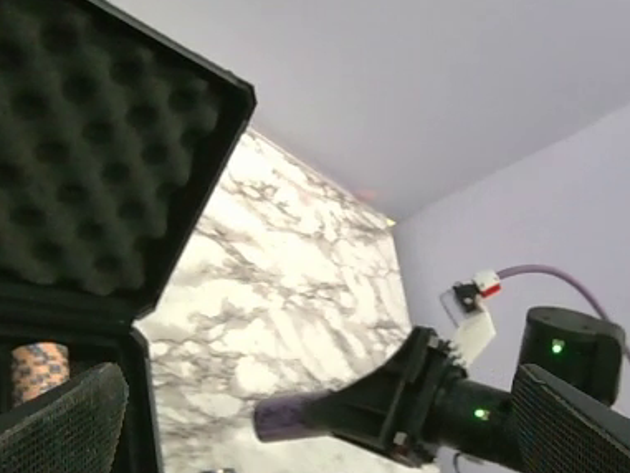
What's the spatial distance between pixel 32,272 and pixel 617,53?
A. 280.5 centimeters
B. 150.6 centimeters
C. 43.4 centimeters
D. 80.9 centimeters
D.
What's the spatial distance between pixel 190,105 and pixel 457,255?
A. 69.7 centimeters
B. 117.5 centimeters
A.
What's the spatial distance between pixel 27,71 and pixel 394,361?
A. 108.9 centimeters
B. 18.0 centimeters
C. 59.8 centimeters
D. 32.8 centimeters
D.
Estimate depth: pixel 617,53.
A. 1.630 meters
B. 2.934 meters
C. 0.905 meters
C.
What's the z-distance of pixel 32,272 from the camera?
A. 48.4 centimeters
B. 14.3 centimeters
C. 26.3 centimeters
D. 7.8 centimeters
A.
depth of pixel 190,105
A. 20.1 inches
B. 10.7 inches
A.
